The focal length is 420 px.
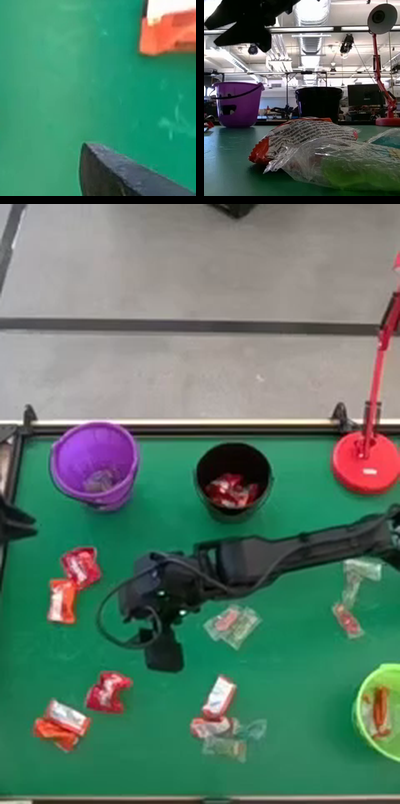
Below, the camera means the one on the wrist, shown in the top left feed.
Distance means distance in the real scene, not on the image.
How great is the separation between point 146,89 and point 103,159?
19.2 cm

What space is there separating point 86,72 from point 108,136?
0.05 metres

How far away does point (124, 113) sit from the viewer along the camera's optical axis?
10.95 inches

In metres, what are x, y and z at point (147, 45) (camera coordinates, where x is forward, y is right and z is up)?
(0.293, 0.031, 0.035)

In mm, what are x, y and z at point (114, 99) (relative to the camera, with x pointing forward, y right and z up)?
(282, 9, -1)

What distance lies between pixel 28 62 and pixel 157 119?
9.1cm

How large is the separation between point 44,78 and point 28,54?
0.073 ft

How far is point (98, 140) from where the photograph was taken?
269 millimetres

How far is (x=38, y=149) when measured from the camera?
0.26 metres

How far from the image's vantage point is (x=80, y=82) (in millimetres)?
285

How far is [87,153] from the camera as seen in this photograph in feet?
0.34

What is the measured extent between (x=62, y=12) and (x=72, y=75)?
0.05m

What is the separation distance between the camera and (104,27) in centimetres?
30.5

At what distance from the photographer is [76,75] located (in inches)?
11.33

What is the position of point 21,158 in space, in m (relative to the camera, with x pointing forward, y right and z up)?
(0.261, -0.048, -0.038)

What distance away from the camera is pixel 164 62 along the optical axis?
0.29m

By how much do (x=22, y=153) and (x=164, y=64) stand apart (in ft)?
0.36

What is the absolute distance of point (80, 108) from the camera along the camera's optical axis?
0.910 feet
